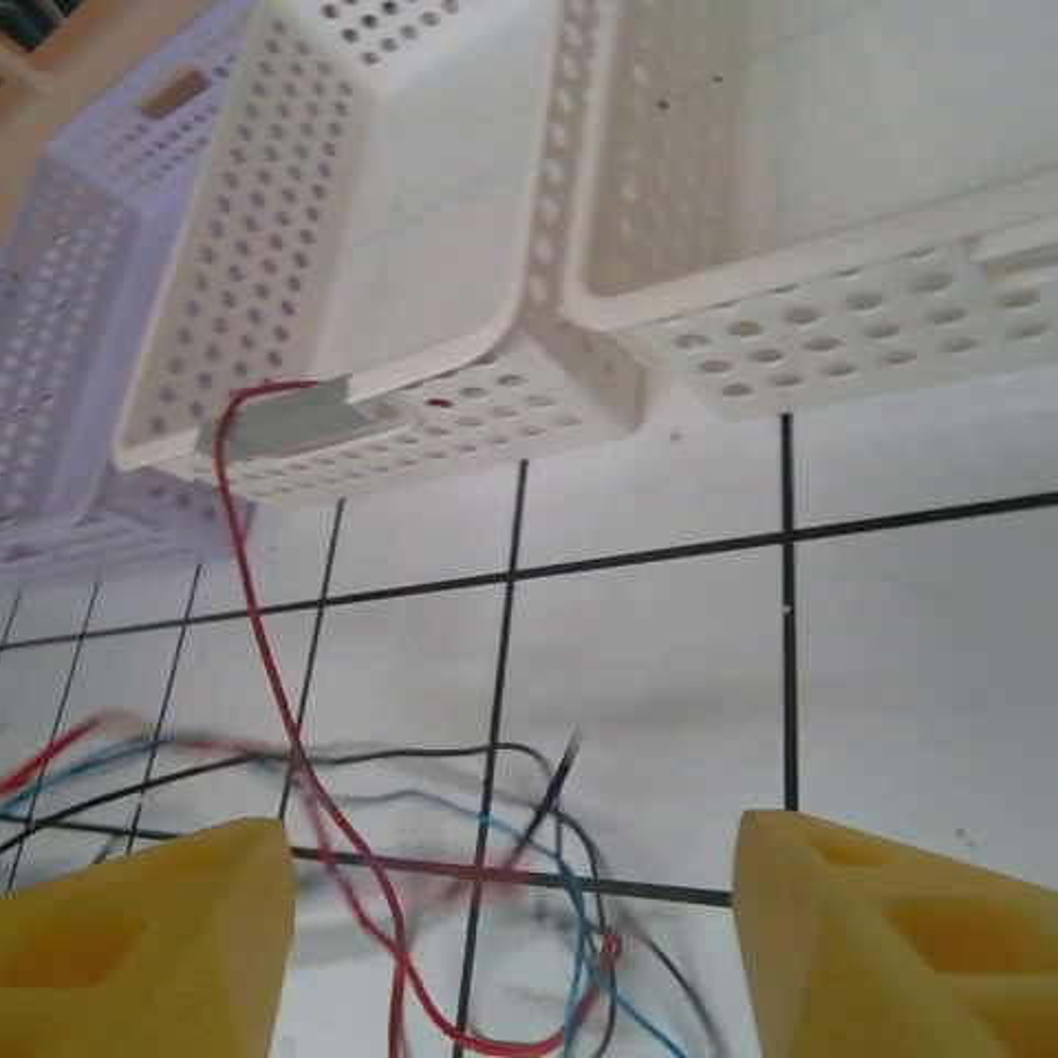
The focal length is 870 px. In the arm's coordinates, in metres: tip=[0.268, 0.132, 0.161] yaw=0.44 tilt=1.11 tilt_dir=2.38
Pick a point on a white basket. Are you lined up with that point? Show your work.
White basket: pixel (843, 199)
Where the gripper would land if lowered straight down: (904, 950)
Offset right in the image ≈ 0.037 m, after correcting for the viewing angle (in raw pixels, the point is left of the landing spot)
Offset up in the image ≈ 0.218 m
Image right, in the arm's axes = (cos(yaw), sin(yaw)) = (cos(0.44), sin(0.44)) = (0.905, 0.426)
Image up, in the arm's axes = (-sin(yaw), cos(yaw)) = (-0.426, 0.905)
Move = offset right × image right + offset up × image up = 0.037 × (0.905, 0.426) + 0.218 × (-0.426, 0.905) = (-0.059, 0.213) m
New position = tip + move = (0.268, 0.132) + (-0.059, 0.213) = (0.209, 0.345) m
Distance to move = √((-0.059)² + 0.213²) = 0.221 m
Lined up (within 0.02 m)? 0.221 ≥ 0.02, so no
